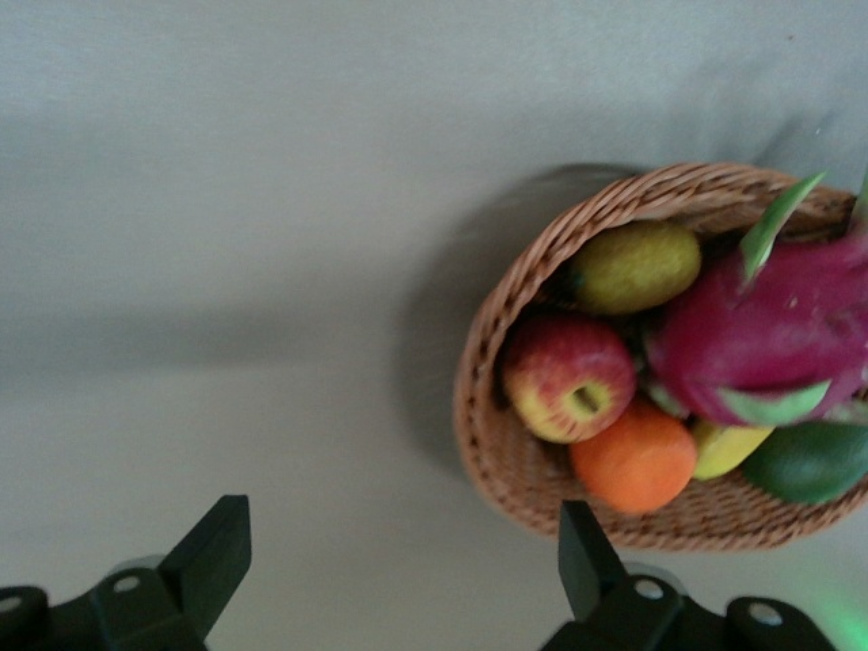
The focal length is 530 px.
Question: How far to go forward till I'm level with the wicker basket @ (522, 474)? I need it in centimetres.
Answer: 16.2 cm.

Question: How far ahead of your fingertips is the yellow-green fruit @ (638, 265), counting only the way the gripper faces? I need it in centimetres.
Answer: 10.5 cm.

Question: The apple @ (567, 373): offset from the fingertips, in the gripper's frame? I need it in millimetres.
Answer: 77 mm to the right, 31 mm up, 109 mm forward.

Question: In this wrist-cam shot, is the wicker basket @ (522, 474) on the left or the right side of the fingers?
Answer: Right.

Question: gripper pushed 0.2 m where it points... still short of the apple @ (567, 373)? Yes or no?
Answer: No.

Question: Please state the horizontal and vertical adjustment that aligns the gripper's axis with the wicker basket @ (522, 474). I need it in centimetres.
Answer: 6.3 cm to the right, 4.1 cm down.

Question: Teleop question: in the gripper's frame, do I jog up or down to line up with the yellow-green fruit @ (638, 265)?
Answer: Up.

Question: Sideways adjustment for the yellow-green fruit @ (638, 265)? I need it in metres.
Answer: 0.110 m to the right.

